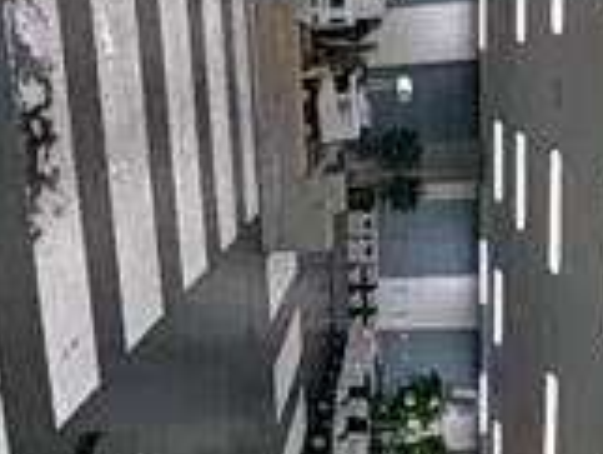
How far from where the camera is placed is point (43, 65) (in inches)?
99.67

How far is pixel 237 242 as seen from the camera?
18.405ft

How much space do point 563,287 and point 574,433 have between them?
138.4cm

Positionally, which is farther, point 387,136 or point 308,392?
point 387,136

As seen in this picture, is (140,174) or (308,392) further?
(308,392)

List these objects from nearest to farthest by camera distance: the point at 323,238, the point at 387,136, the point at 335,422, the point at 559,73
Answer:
the point at 323,238, the point at 559,73, the point at 335,422, the point at 387,136

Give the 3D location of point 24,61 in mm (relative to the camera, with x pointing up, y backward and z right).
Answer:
(499, -2389, -839)

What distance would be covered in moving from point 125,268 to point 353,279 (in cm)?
1075.5

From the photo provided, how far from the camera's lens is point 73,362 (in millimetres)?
2661

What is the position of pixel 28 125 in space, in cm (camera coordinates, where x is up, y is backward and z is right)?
(31.0, -240.9, -83.6)

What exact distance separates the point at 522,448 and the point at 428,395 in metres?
1.278

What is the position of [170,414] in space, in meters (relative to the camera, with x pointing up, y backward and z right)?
(-0.897, -3.800, -0.631)

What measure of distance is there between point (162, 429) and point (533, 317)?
6.695m

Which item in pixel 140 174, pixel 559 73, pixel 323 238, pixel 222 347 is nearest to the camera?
pixel 140 174

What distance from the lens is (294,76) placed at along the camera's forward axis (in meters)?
7.534

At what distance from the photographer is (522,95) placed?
33.908ft

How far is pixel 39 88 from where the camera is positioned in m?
2.483

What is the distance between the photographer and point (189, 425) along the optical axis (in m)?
4.160

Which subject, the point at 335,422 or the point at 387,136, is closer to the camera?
the point at 335,422

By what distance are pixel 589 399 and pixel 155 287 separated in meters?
4.773

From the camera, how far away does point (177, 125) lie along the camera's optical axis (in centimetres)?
414.0

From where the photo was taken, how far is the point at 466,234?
13.587 meters

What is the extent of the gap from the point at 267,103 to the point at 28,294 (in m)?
4.689
